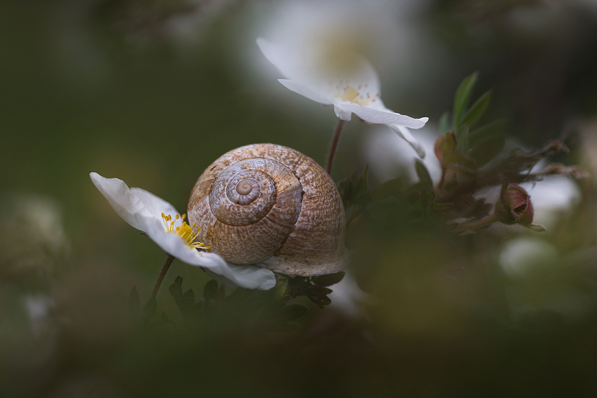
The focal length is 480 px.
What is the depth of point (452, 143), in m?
0.081
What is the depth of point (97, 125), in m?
0.117
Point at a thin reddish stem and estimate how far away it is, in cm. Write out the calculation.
Position in the image: (334, 145)
Edge pixels: (328, 173), (340, 119)
Size in the image = √((340 − 328)² + (173 − 119)²) = 55 px
Real size ≈ 1.0 cm
Distance = focal length × real size ÷ size in the image = 480 × 1.0 ÷ 55 = 8.7 cm
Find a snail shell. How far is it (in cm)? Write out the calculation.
Position in the image: (271, 210)
Edge pixels: (197, 181), (342, 242)
Size in the image = √((342 − 197)² + (242 − 181)²) = 157 px
Real size ≈ 2.3 cm
Distance = focal length × real size ÷ size in the image = 480 × 2.3 ÷ 157 = 7.0 cm
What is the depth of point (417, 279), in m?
0.056
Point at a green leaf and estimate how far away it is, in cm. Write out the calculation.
Position in the image: (463, 98)
Edge pixels: (457, 137), (475, 72)
Size in the image = √((475 − 457)² + (137 − 72)²) = 67 px
Real size ≈ 1.2 cm
Distance = focal length × real size ÷ size in the image = 480 × 1.2 ÷ 67 = 8.6 cm
